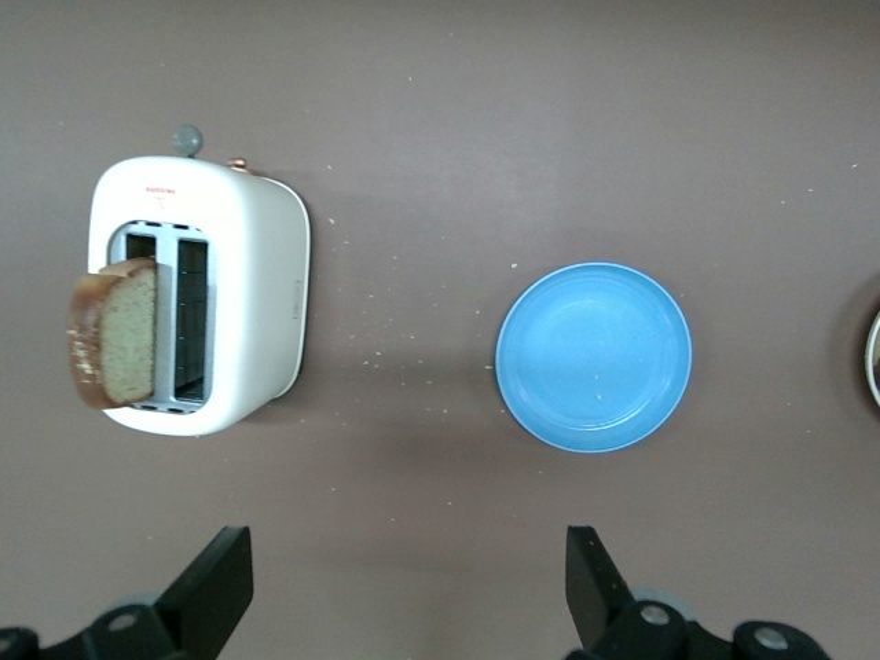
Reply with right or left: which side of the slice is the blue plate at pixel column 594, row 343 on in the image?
Right.

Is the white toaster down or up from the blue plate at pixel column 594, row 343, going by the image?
Up.

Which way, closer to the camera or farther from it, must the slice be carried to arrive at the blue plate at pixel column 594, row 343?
Farther.

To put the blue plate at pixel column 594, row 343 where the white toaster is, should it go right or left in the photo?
Left.

